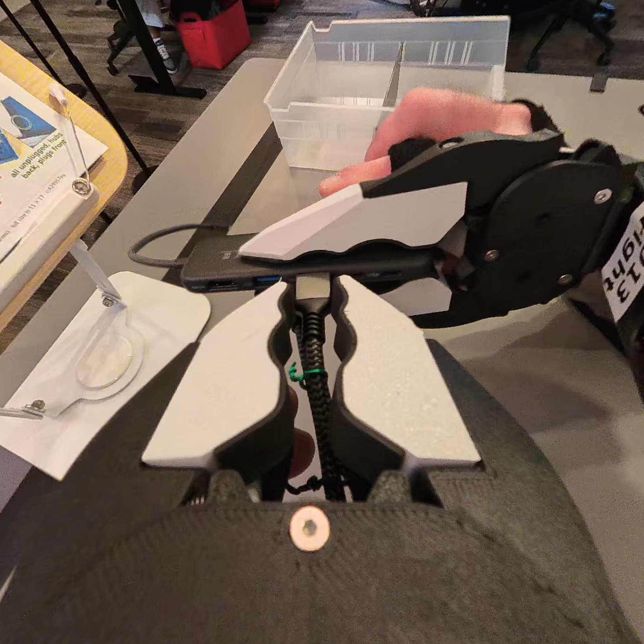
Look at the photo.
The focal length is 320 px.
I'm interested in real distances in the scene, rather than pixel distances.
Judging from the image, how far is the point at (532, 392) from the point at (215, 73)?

278.7 cm

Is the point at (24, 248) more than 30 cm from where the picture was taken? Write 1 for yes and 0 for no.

0

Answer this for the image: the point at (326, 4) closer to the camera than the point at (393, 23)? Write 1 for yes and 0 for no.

0

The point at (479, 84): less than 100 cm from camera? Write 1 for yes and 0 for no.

1

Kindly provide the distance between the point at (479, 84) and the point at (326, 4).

300.1 cm

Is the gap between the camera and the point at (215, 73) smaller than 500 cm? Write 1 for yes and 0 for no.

1

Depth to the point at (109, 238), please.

44.5 cm

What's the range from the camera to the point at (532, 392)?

31.0 cm

